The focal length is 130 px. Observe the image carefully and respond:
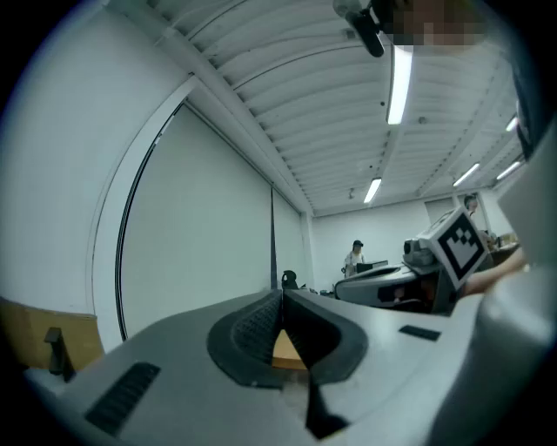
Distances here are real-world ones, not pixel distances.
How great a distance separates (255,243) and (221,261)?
0.59 meters

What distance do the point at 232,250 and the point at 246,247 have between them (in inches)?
8.88

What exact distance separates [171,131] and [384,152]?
306.3cm

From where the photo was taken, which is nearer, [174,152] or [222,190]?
[174,152]

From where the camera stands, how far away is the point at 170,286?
60.9 cm

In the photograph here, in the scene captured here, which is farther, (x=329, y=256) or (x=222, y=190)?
(x=329, y=256)

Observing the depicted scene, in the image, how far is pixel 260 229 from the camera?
5.849ft

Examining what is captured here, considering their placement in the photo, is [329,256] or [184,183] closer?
[184,183]

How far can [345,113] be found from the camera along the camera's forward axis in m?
1.33

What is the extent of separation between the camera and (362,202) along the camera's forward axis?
4037 mm

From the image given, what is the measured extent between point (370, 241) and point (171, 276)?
4.61 metres

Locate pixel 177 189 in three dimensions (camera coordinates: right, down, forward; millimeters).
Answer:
(-728, -235, 774)

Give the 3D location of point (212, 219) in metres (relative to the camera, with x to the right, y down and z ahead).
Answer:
(-0.589, -0.024, 1.058)

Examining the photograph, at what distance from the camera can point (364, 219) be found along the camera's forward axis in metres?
3.93

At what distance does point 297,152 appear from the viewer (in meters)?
2.05

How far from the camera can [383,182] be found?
2.84 m

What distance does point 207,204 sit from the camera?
3.353 ft

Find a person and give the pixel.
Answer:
(355,255)
